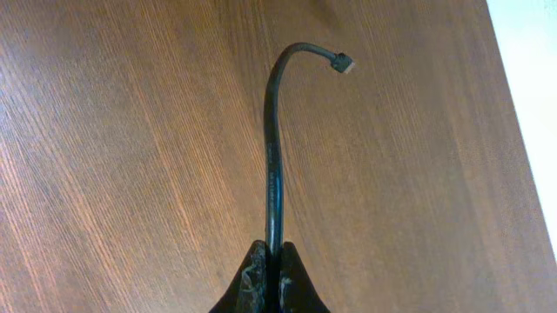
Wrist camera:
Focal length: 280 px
- How far from the spot at <324, 151> is the spot at <247, 102>?
[a] 19.8 cm
[b] 10.6 cm
- b
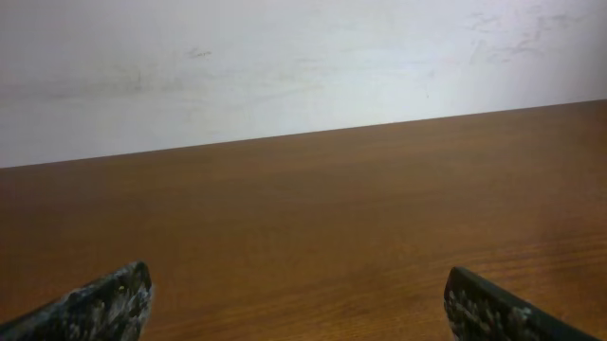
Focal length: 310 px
- How far from the spot at <297, 95> is the spot at <165, 282>?
[a] 41.6 cm
[b] 60.4 cm
- a
